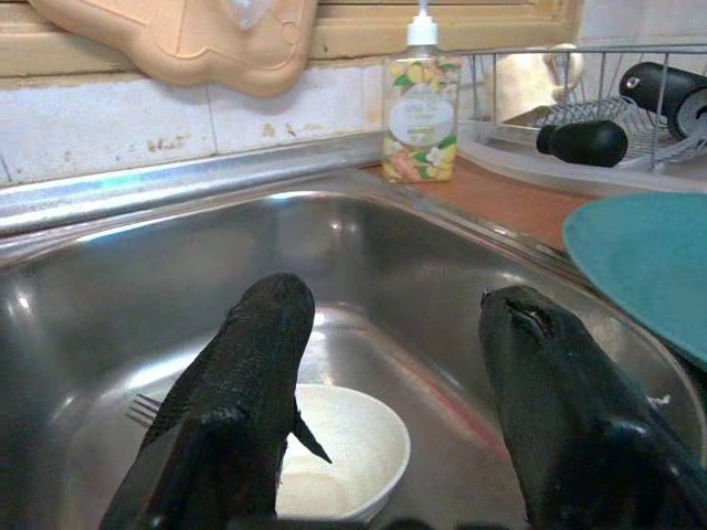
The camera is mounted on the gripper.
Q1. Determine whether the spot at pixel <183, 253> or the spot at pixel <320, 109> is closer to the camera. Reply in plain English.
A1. The spot at pixel <183, 253> is the nearer one.

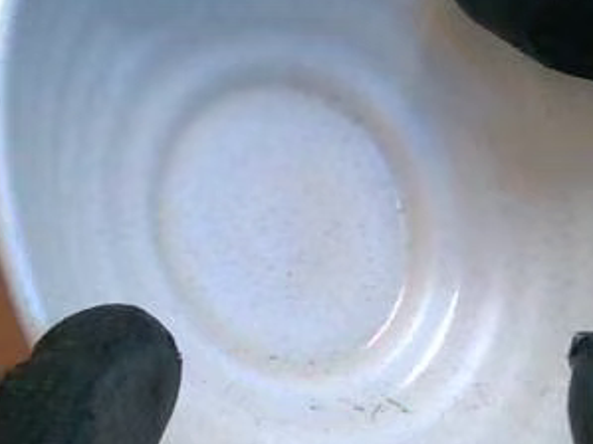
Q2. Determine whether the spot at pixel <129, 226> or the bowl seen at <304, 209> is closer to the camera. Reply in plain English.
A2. The spot at pixel <129, 226> is the nearer one.

